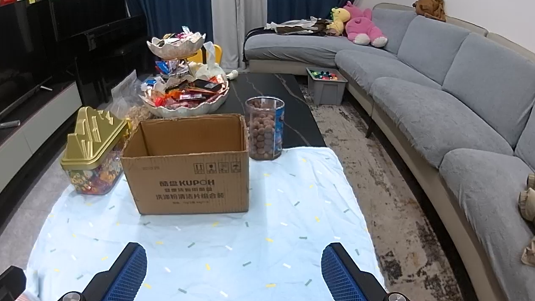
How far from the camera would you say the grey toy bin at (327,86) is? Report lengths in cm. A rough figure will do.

The grey toy bin at (327,86) sits about 176 cm away.

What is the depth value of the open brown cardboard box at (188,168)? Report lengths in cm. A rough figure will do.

Maybe 45 cm.

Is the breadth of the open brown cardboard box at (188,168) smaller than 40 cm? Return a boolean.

true

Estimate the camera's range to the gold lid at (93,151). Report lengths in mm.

About 544 mm.

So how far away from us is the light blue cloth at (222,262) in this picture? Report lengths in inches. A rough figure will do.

17 in or so.

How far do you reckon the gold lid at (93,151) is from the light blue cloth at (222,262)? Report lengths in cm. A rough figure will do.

Around 38 cm, point to point.

